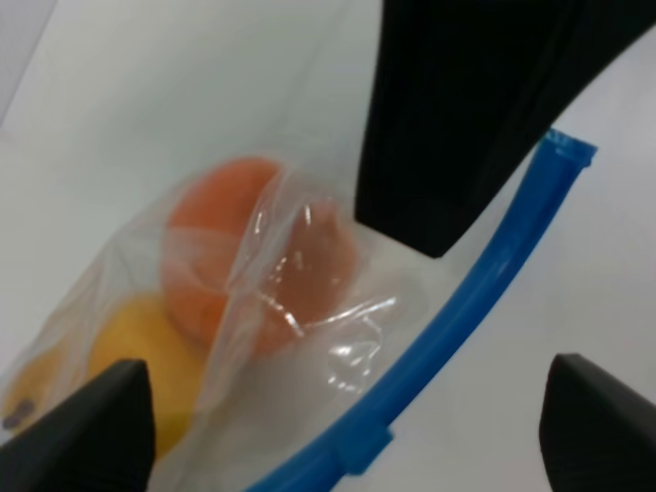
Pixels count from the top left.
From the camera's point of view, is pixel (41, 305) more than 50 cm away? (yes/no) no
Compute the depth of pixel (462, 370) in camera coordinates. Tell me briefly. 21.0 cm or so.
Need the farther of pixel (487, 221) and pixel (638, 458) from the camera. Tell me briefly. Pixel (487, 221).
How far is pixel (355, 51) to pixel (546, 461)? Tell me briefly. Somewhere around 21.0 cm.
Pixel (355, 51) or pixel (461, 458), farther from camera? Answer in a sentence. Pixel (355, 51) sits farther back.
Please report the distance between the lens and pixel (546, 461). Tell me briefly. Close to 12.3 cm.
